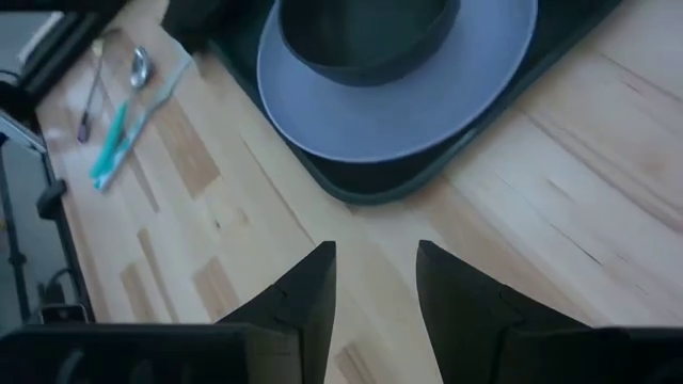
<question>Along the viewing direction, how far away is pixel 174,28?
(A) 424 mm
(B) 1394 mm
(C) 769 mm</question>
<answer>A</answer>
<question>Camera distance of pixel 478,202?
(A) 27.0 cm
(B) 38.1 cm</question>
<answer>A</answer>
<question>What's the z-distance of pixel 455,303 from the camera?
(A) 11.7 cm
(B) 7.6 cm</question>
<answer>B</answer>
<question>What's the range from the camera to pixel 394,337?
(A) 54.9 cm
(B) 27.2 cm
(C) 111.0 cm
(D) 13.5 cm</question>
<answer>B</answer>
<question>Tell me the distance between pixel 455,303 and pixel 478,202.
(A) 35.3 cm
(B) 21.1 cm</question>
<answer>B</answer>
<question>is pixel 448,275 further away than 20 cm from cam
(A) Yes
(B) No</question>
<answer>B</answer>
